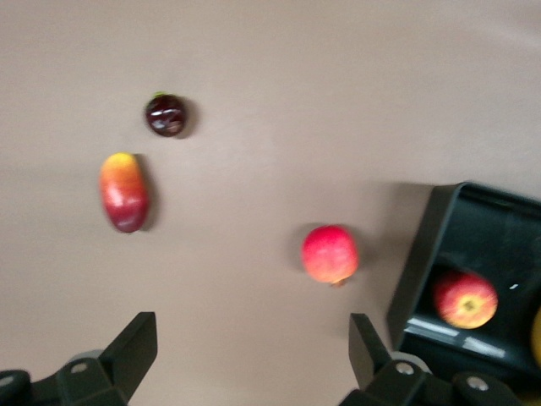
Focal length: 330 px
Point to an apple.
(465, 299)
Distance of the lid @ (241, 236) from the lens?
The camera can't see the lid from here.
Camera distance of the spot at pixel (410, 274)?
Roughly 441 mm.
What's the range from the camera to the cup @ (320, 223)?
I can't find the cup in this picture.
